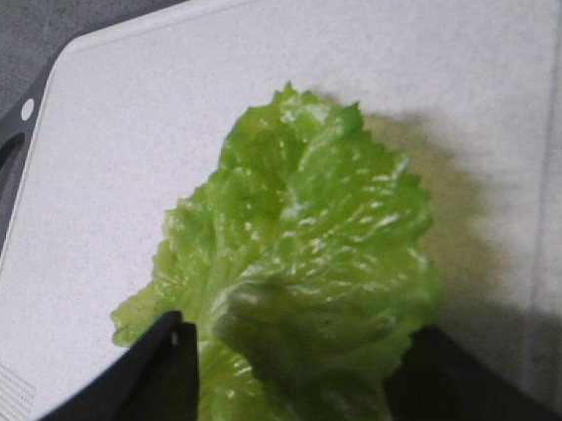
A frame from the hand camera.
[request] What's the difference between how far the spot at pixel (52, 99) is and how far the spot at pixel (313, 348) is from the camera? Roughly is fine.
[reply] Roughly 19 cm farther from the camera.
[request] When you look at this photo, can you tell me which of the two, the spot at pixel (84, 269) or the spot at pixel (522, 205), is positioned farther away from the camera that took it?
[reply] I'd go with the spot at pixel (84, 269).
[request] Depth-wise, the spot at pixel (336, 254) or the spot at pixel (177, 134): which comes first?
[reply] The spot at pixel (336, 254).
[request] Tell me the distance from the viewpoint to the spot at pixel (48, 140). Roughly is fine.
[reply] The camera is 28 cm from the spot at pixel (48, 140).
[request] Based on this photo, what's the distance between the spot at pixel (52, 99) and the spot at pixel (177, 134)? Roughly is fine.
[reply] Somewhere around 13 cm.
